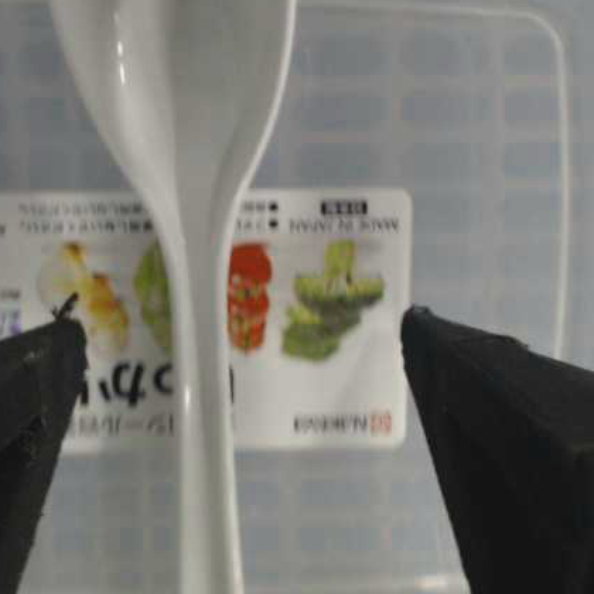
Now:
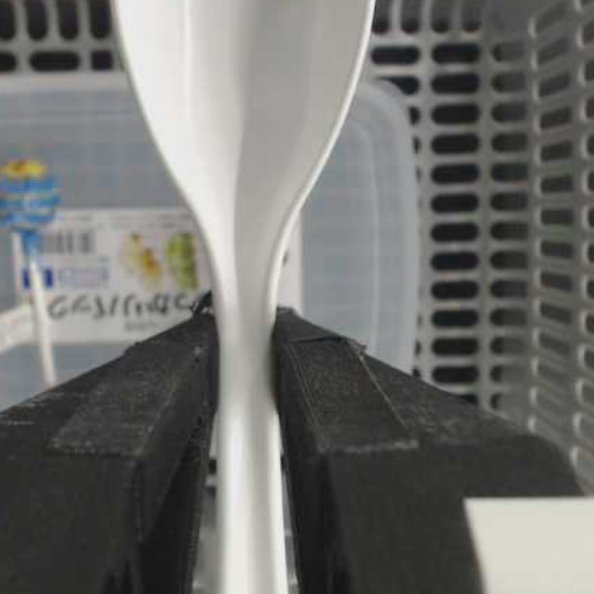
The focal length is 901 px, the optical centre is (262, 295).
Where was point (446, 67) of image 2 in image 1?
out of view
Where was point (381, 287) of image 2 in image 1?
[568, 347]
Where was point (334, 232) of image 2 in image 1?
[480, 238]
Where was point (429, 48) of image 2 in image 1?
out of view
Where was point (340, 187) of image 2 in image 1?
[496, 145]
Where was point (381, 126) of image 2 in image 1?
[587, 16]
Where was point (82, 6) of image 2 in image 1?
out of view
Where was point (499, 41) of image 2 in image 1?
out of view
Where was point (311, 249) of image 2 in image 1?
[433, 273]
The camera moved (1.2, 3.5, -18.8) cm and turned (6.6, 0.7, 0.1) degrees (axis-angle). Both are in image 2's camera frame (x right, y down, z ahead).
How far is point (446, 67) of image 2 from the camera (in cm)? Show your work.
Match in image 1: out of view, so can't triangulate
Depth by eye ≈ 44.4 cm
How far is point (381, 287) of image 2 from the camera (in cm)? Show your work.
Match in image 1: (568, 347)
Lens distortion: small
Without the rotation = (568, 347) rotated by (-6.6, -0.7, -0.1) degrees = (560, 451)
Disparity in x = 560 - 381 = 179 px
Pixels from centre = 560 - 262 = 298 px
Depth = (focal length · move right - pixels from centre · move ahead) / disparity = (901 · 1.2 - 298 · (-18.8)) / 179 = (1081.2 - (-5602.4)) / 179 = 6683.6 / 179 = 37.3 cm
